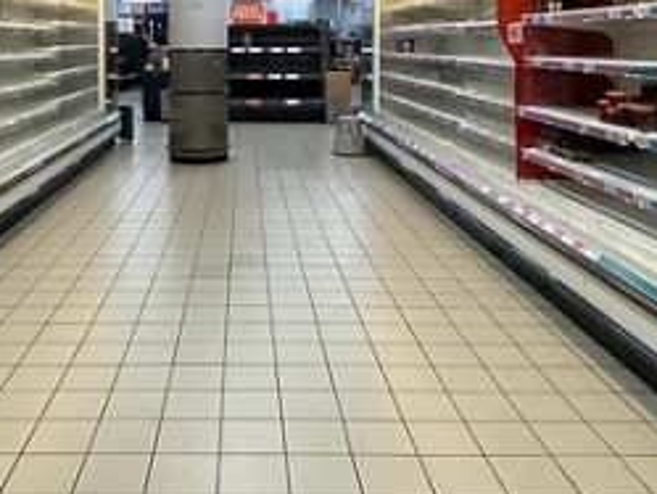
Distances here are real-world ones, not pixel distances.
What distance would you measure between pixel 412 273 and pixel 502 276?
0.53m

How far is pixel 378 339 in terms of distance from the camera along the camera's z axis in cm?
479

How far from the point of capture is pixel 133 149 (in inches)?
522

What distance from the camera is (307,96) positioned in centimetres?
1818

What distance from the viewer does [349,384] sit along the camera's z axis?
4.16 metres

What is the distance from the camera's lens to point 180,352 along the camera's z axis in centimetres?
450

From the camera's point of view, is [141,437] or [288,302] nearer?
[141,437]

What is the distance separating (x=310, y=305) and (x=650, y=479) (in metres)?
2.41

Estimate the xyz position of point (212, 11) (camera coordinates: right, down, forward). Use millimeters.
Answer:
(-1368, -2763, 11584)

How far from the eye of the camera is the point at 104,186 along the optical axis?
9.72 meters

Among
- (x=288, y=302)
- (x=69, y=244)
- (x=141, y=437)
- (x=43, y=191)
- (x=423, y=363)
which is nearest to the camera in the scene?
(x=141, y=437)

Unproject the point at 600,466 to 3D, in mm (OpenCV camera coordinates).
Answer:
(879, 708, 3391)

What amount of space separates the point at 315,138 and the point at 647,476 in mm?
12107

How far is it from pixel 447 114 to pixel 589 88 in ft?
9.84

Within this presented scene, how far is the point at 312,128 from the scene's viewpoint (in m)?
17.2

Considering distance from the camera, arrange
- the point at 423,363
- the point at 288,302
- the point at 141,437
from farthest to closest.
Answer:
the point at 288,302 > the point at 423,363 > the point at 141,437

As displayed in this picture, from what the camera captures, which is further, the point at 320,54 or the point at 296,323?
the point at 320,54

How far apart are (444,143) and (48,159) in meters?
3.54

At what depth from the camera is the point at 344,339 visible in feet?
15.7

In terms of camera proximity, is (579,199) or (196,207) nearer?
(579,199)

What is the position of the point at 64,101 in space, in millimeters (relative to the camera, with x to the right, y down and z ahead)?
(-2968, -1631, 11016)

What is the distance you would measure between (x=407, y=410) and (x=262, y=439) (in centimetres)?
62

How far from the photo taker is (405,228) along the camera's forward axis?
7.66m
